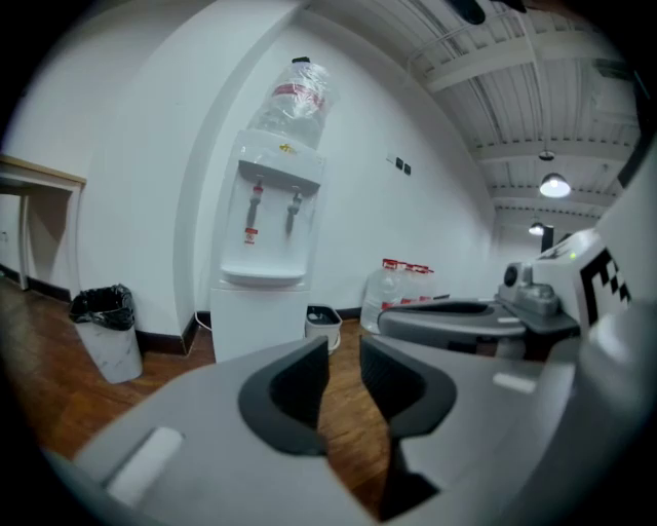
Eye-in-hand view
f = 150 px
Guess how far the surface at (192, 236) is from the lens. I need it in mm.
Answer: Roughly 560 millimeters.
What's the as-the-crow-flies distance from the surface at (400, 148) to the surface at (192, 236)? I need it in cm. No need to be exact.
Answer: Roughly 158 centimeters.
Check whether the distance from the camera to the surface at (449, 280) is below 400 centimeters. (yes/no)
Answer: Yes.
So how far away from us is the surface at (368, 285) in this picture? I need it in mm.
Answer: Roughly 1071 millimeters.
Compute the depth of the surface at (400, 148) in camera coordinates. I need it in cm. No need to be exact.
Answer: Roughly 108 centimeters.
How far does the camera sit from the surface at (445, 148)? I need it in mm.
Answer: Roughly 1437 millimeters.
